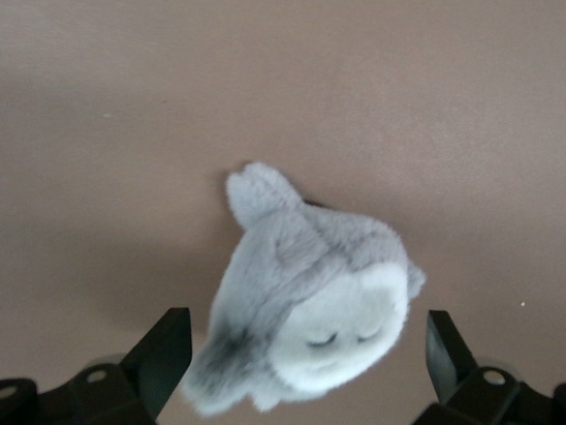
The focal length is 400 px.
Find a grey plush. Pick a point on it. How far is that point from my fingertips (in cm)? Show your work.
Where the fingertips would meet: pixel (308, 332), depth ~ 16.4 cm
Grey plush: pixel (310, 301), depth ~ 15.9 cm
Ahead = object depth - fingertip depth = 15.9 - 16.4 = -0.5 cm
Right of the fingertips ~ 0.1 cm
Down from the fingertips ~ -1.5 cm
Distance = sqrt(ahead**2 + right**2 + down**2) = sqrt((-0.5)**2 + 0.1**2 + (-1.5)**2) = 1.6 cm
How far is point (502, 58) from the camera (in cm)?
22.0
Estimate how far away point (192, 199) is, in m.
0.195
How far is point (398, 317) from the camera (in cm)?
17.2
